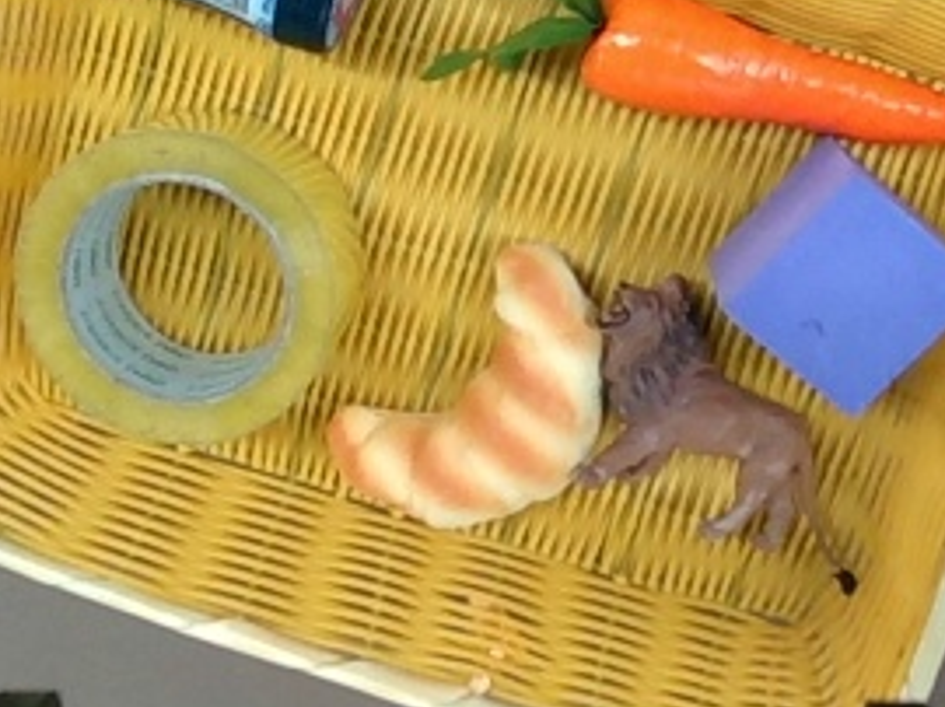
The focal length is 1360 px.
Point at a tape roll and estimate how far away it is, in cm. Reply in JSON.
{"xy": [155, 390], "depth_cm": 47.6}
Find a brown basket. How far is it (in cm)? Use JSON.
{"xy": [582, 621], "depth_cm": 50.7}
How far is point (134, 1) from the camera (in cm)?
49.0
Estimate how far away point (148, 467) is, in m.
0.524
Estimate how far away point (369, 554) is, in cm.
51.2
